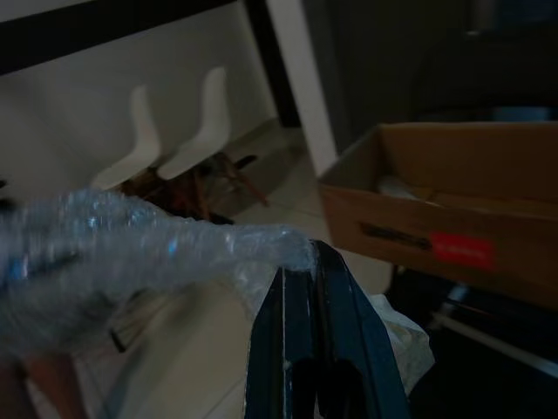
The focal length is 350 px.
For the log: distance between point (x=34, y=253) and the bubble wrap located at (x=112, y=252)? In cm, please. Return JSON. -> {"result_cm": 3.5}
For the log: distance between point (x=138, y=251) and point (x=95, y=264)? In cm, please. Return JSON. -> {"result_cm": 2.0}
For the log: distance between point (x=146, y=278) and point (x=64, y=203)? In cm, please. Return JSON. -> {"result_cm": 6.2}
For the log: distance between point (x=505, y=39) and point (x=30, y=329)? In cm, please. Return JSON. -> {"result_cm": 99.9}
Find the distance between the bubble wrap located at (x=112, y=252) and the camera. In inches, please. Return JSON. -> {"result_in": 5.2}
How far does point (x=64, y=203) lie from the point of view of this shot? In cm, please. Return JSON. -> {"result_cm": 15.4}
